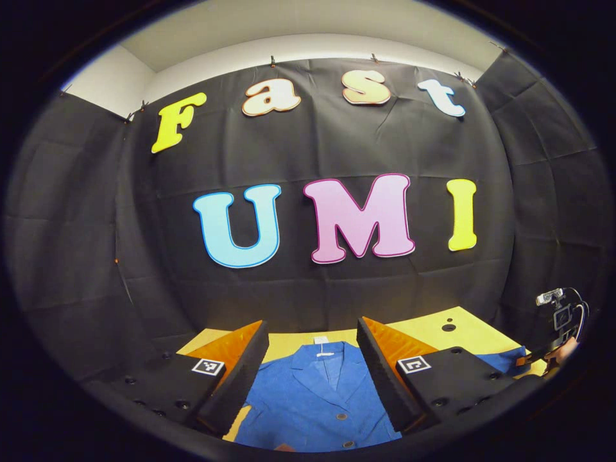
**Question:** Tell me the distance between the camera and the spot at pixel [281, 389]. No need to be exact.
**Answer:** 362 millimetres

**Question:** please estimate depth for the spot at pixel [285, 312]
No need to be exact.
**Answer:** 736 millimetres

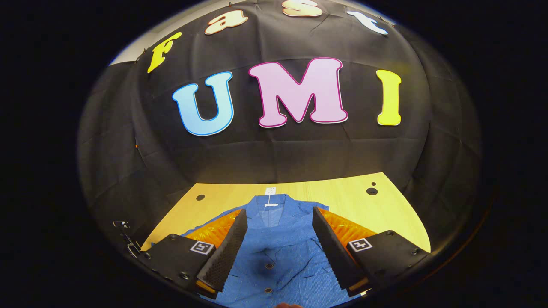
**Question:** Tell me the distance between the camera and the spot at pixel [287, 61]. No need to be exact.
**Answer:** 373 millimetres

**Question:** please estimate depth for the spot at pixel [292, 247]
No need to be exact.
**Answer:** 303 millimetres

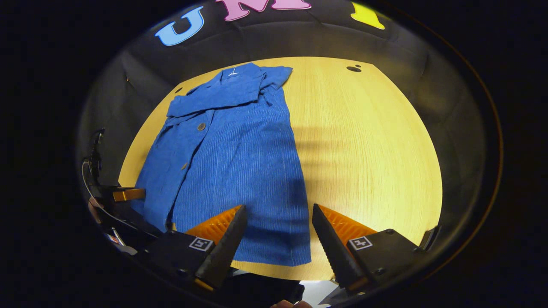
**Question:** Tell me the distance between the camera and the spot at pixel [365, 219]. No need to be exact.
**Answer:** 135 millimetres

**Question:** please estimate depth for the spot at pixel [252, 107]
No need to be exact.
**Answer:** 262 millimetres

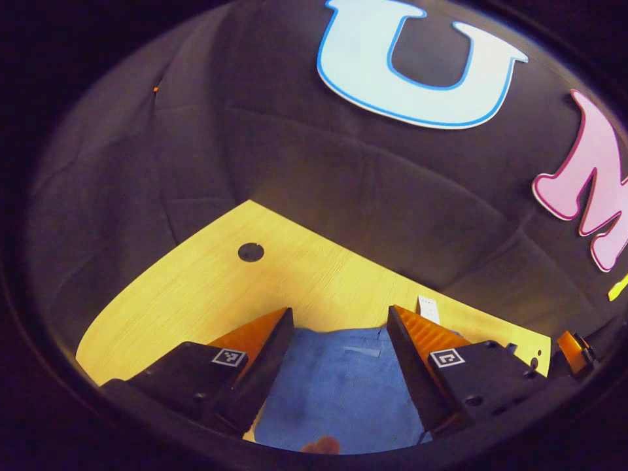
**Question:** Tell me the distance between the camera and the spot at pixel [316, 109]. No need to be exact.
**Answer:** 297 millimetres

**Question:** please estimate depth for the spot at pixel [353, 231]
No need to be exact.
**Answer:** 453 millimetres

